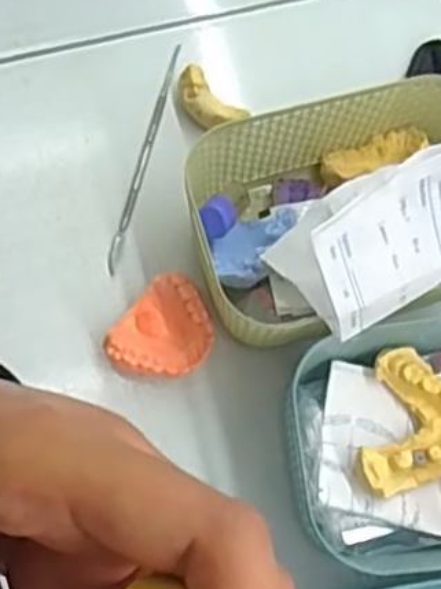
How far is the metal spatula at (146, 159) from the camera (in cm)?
50.2
